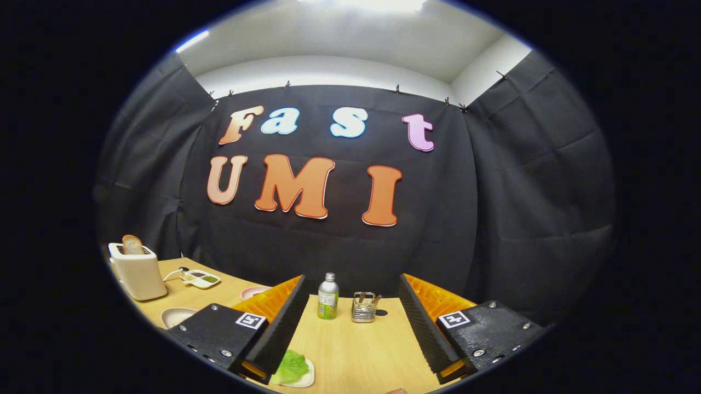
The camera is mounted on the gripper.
Operator: How far away from the viewer does point 409,189 sit? Round it.
Robot: From where the picture was taken, point 409,189 is about 0.84 metres away.
Operator: How far from the camera would you say point 464,123 is? Round it.
Robot: Along the camera's viewing axis, point 464,123 is 0.89 metres out.
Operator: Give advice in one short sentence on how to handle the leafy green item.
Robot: Pinch it gently so it doesn't tear or get crushed.
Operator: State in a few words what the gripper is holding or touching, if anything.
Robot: Nothing
Operator: For point 210,207 and the small bottle seen at 328,296, whose distance to the camera is larger?
Robot: Out of point 210,207 and the small bottle seen at 328,296, the one further from the camera is point 210,207.
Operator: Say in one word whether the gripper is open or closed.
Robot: Open
Operator: What's the range from the camera to the pinkish dish seen at 253,291? Round it.
Robot: Looking through the camera, the pinkish dish seen at 253,291 is about 0.53 metres away.
